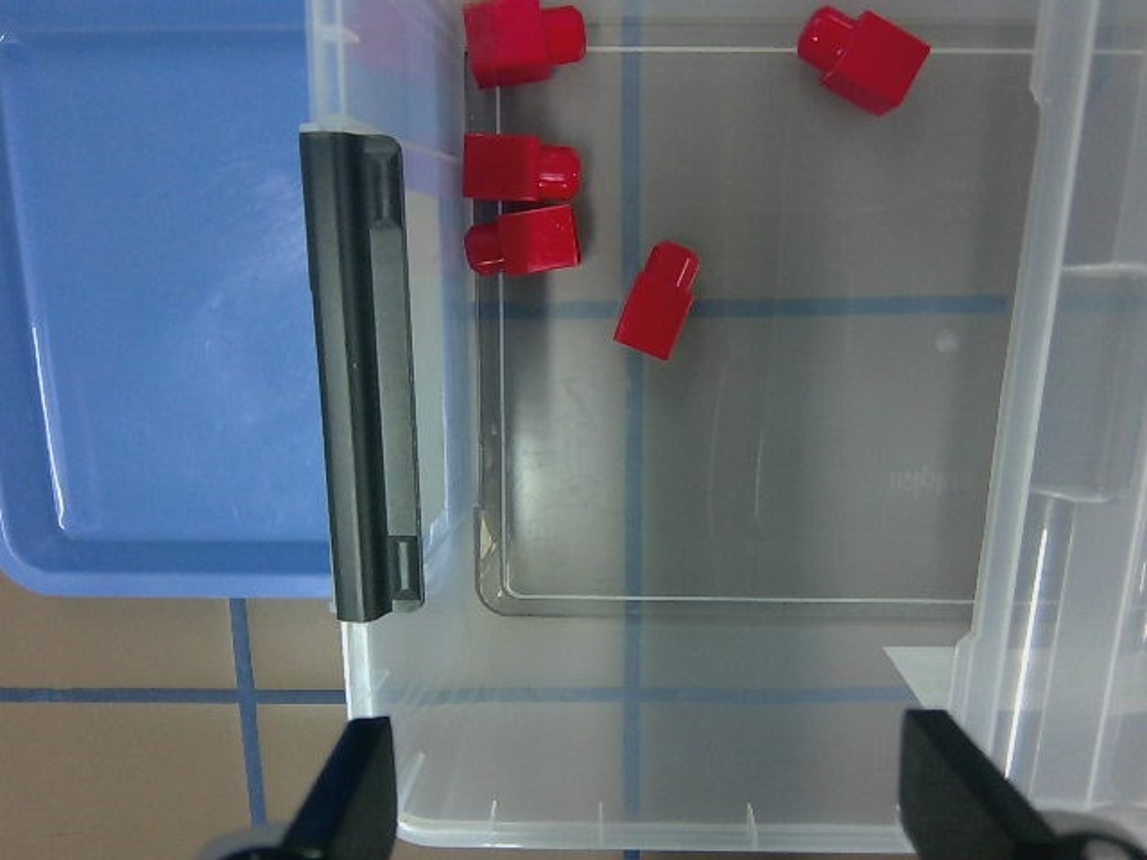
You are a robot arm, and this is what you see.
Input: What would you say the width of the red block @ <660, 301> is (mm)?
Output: 33 mm
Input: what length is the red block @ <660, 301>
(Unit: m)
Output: 0.058 m
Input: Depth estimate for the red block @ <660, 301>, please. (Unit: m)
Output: 0.418 m
